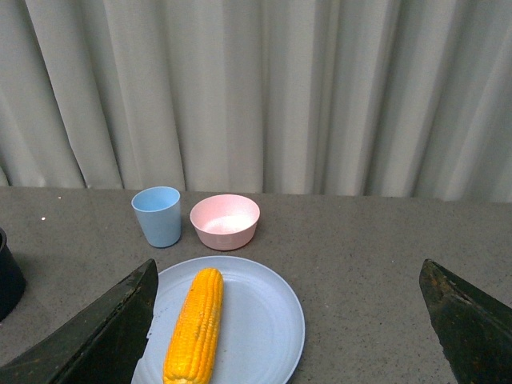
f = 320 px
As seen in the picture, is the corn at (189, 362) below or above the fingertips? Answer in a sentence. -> The corn at (189, 362) appears below the fingertips in the picture.
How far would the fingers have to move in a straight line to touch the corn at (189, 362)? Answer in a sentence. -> It's 26.7 centimetres.
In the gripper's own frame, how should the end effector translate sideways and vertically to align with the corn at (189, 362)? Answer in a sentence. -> Move 7.5 centimetres to the left and 23.0 centimetres down.
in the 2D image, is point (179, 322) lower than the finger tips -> Yes.
